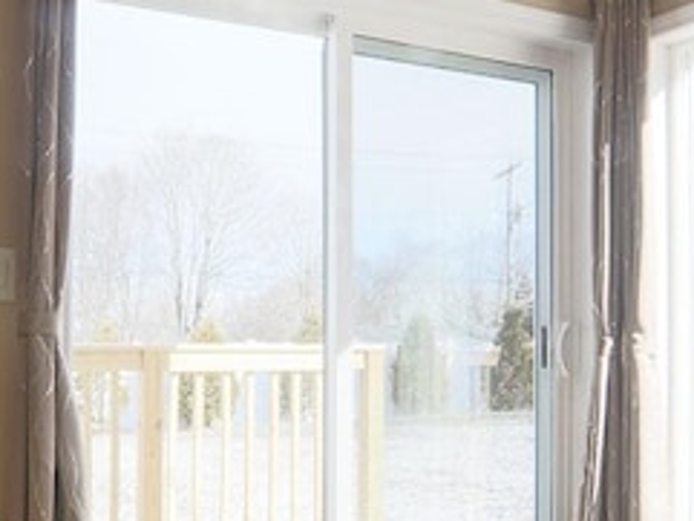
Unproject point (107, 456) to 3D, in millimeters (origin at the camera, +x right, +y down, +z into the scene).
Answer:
(-842, 688, 3493)

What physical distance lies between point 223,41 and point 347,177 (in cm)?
56

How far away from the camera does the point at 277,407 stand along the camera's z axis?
12.1ft

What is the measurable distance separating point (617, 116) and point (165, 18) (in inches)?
61.7

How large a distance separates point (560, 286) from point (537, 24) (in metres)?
0.92

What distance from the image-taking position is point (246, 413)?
3.66 m

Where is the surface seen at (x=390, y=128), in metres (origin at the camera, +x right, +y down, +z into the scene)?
(0.13, -0.43, 3.46)

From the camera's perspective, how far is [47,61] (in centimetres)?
258

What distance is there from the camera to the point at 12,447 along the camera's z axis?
2539 mm

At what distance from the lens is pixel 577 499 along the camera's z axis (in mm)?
3548

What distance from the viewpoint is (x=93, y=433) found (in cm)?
343

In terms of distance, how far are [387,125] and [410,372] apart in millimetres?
822

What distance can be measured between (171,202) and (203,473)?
1071 mm

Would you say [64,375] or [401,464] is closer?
[64,375]

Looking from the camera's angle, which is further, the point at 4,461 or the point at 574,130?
the point at 574,130

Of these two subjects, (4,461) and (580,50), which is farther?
(580,50)

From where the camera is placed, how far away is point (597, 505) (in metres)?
3.49

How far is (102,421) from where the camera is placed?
135 inches

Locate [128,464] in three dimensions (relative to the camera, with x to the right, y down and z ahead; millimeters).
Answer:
(-785, 732, 3561)

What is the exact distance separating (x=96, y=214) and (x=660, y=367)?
198cm

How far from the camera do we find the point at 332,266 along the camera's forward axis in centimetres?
322
